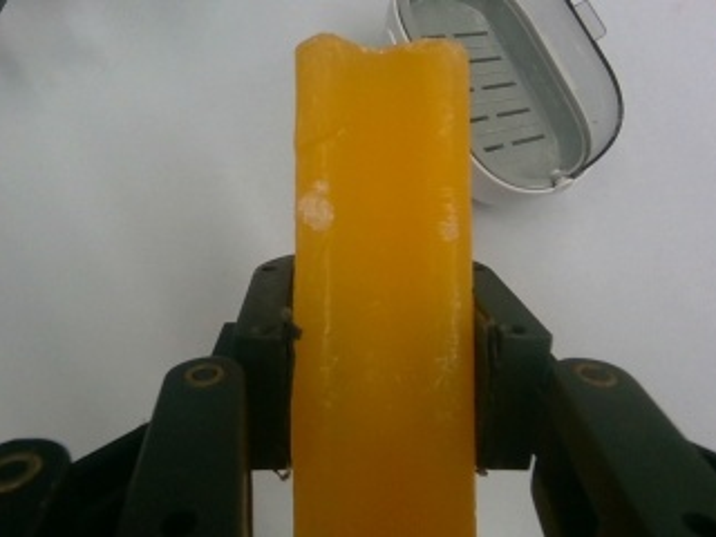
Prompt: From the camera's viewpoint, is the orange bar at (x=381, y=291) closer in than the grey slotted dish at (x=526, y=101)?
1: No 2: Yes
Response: 2

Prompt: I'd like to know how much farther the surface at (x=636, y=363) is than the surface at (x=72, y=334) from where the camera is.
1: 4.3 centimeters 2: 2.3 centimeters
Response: 1

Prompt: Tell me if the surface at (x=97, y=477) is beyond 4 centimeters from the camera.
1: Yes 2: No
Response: 1

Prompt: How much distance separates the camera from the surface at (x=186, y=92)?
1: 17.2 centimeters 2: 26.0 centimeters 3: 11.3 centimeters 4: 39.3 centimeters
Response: 2

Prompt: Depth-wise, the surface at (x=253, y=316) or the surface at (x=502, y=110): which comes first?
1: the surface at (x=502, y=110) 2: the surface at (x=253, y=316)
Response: 2

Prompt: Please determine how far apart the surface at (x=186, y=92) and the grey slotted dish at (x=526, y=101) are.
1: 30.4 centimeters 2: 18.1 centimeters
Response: 2

